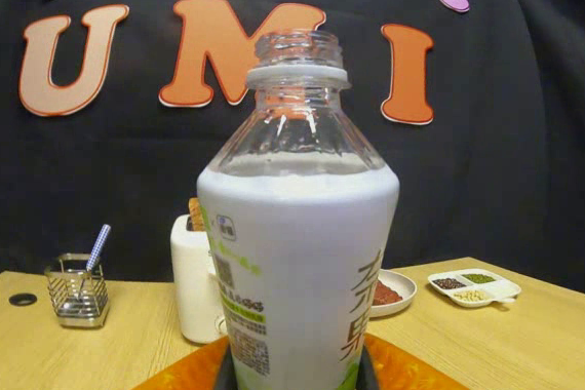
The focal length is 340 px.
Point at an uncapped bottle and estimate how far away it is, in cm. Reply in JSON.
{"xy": [297, 297], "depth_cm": 8.5}
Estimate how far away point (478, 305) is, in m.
0.434
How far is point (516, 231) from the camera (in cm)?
89.7
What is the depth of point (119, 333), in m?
0.351
